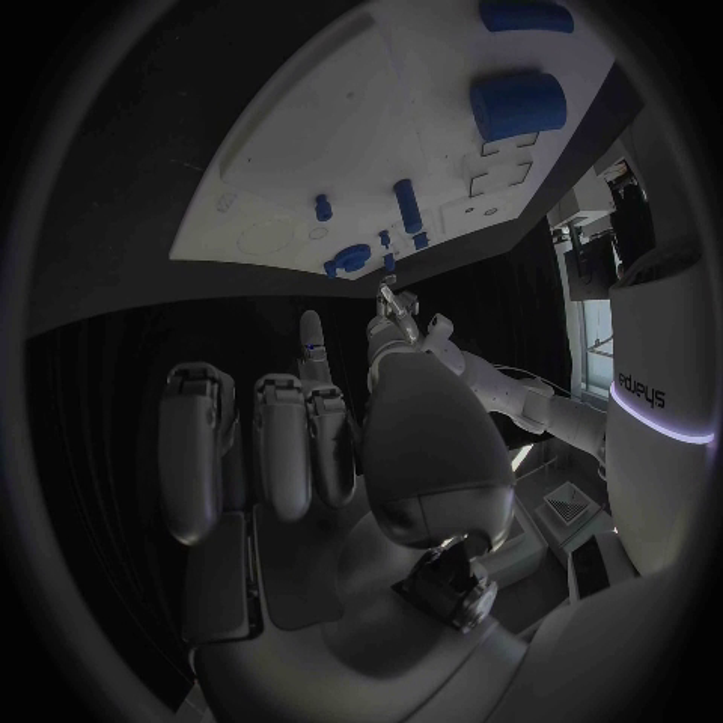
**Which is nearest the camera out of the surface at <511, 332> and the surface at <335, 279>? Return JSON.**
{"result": "surface at <335, 279>"}

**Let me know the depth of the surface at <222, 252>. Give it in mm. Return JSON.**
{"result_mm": 178}

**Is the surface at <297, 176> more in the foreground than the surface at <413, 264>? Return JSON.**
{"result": true}

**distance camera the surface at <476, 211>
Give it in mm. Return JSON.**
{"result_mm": 235}

